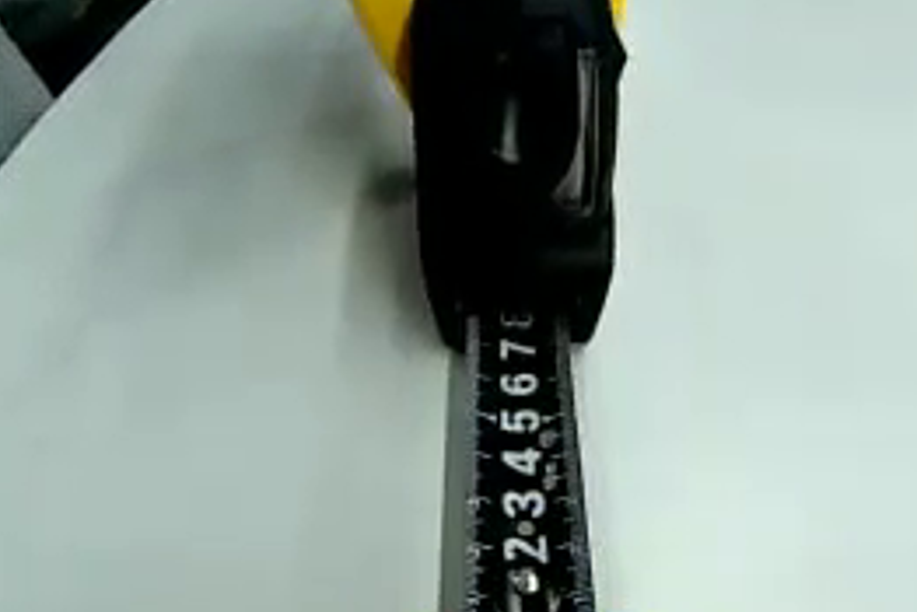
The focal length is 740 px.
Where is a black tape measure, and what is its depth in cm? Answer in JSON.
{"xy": [526, 585], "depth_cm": 11.8}
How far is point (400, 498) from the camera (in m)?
0.147
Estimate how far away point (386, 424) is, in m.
0.161
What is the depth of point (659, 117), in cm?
26.3
